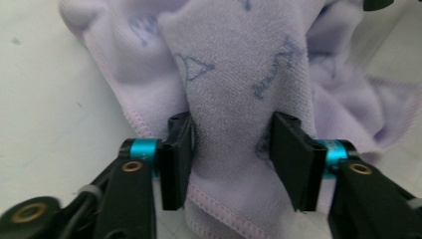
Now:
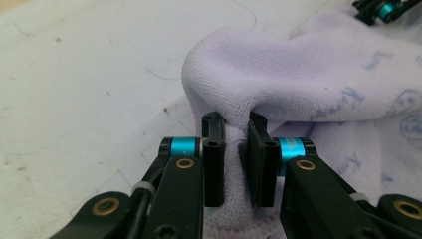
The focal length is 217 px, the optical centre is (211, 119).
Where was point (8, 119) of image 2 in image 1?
out of view
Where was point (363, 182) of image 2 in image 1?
hidden
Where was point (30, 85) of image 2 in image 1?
out of view
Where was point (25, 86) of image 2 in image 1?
out of view
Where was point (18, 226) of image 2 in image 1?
out of view
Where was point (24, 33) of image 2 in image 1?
out of view
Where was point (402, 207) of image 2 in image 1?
on the gripper
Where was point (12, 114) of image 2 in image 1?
out of view
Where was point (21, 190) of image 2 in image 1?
out of view
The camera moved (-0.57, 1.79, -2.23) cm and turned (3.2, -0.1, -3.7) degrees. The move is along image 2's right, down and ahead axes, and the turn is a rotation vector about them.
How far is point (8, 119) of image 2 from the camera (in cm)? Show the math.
Same point in image 1: out of view, so can't triangulate
Depth ≈ 18.0 cm
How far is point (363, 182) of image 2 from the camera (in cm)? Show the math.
Same point in image 1: hidden, so can't triangulate
Depth ≈ 13.7 cm
